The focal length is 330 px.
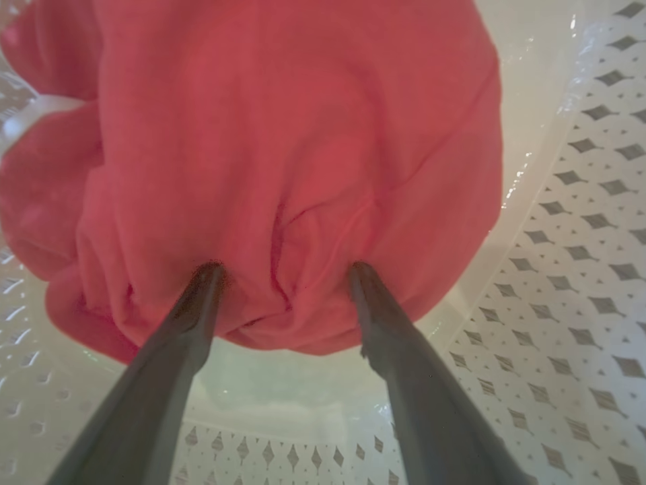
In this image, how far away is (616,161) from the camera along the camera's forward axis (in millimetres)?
114

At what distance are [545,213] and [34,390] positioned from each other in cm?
22.1

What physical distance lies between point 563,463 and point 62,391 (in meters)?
0.196

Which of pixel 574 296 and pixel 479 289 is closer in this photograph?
pixel 574 296

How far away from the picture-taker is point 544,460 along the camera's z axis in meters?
0.113

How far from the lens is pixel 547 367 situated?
12.2 cm

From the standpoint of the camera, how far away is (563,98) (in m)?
0.127

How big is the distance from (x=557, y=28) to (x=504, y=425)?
14.6cm

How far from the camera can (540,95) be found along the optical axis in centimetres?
12.9

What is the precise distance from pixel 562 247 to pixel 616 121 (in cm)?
4.6

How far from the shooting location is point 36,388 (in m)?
0.129

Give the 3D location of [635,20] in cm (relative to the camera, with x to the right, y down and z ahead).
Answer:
(9.8, -6.9, 10.2)

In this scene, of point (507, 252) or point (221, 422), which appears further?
point (221, 422)

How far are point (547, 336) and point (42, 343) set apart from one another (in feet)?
0.670

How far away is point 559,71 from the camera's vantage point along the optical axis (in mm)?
124

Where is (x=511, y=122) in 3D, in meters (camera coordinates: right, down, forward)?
(0.074, -0.047, 0.133)

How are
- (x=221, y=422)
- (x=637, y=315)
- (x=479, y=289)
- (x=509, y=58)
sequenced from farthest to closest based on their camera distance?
1. (x=221, y=422)
2. (x=479, y=289)
3. (x=509, y=58)
4. (x=637, y=315)

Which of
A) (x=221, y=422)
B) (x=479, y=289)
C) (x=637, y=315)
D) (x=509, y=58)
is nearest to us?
(x=637, y=315)

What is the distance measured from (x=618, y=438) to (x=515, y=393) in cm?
3.3

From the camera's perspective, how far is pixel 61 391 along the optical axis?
0.452 feet

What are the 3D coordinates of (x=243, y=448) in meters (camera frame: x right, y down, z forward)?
(-0.042, 0.109, 0.172)

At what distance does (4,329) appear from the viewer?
0.119m

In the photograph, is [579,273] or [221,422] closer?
[579,273]
